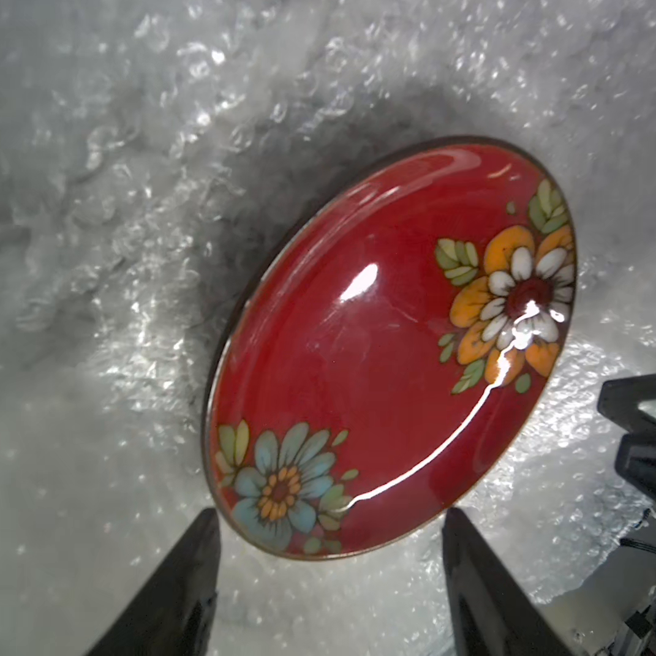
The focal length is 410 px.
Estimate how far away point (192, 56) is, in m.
0.097
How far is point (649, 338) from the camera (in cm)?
28.2
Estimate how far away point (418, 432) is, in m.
0.172
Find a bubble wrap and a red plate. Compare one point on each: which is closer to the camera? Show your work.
Bubble wrap: pixel (38, 118), depth: about 8.8 cm
Red plate: pixel (397, 335), depth: about 15.0 cm
Compare the depths: 8.8 < 15.0
Closer: bubble wrap
